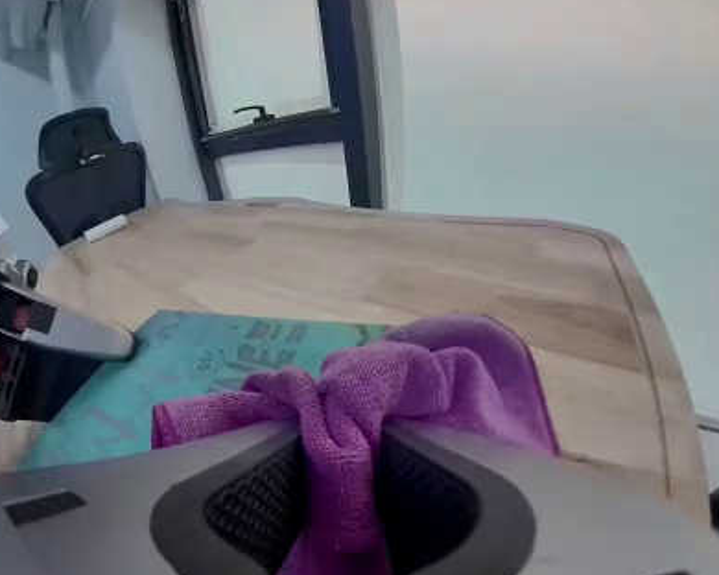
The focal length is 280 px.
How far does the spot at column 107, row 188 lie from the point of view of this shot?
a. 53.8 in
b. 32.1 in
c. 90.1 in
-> b
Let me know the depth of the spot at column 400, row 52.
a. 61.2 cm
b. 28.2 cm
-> a
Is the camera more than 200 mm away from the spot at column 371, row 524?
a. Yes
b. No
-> b
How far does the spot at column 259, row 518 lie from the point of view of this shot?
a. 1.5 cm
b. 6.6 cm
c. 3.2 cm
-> b
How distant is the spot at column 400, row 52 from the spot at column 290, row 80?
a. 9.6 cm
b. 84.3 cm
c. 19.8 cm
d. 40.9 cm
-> d
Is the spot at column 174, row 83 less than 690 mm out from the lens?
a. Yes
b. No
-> b
